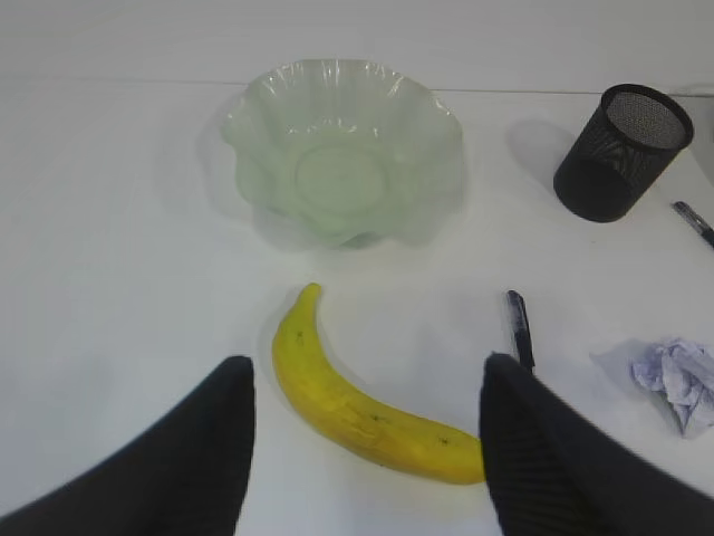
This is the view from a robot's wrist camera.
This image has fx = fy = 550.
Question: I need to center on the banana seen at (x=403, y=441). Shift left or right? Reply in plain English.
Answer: Right, that's it.

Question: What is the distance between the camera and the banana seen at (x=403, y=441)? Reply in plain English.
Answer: Close to 36.5cm.

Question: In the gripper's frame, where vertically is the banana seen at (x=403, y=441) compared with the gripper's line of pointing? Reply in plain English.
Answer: 17.7cm down in the wrist view.

